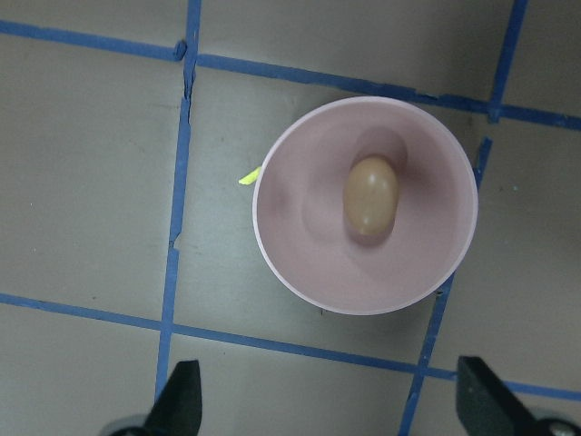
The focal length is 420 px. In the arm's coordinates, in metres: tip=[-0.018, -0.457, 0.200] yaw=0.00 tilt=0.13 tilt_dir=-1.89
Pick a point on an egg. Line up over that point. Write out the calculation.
Egg: at (372, 186)
Going straight down, the gripper lands at: (318, 237)
Offset right in the picture: about 0.040 m
Offset up in the picture: about 0.044 m
Picture right, in the arm's axes = (cos(yaw), sin(yaw)) = (cos(0.00), sin(0.00)) = (1.000, 0.000)
Picture up, in the arm's axes = (-sin(yaw), cos(yaw)) = (0.000, 1.000)
Move = offset right * picture right + offset up * picture up = 0.040 * (1.000, 0.000) + 0.044 * (0.000, 1.000) = (0.040, 0.044) m
New position = tip + move = (-0.018, -0.457) + (0.040, 0.044) = (0.022, -0.413) m
Distance to move = sqrt(0.040^2 + 0.044^2) = 0.059 m
Lined up already (within 0.02 m)? 0.059 >= 0.02, so no
